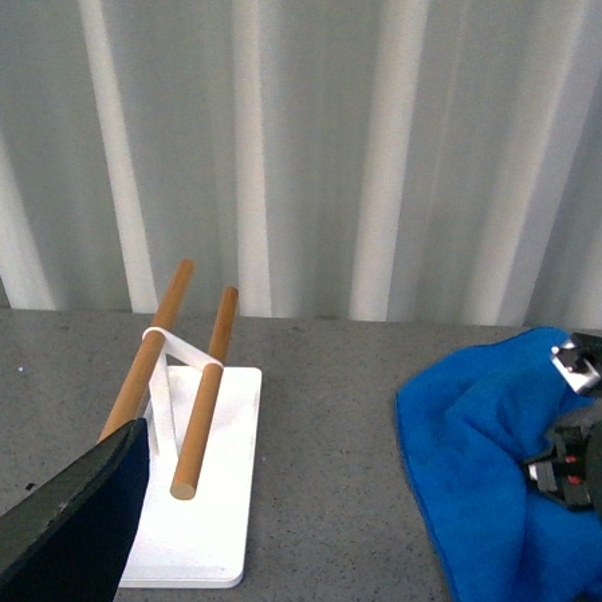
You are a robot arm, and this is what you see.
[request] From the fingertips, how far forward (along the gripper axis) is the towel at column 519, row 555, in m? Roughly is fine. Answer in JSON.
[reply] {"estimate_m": 0.17}
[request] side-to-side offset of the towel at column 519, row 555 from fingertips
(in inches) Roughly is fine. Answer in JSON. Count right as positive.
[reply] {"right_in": 5}
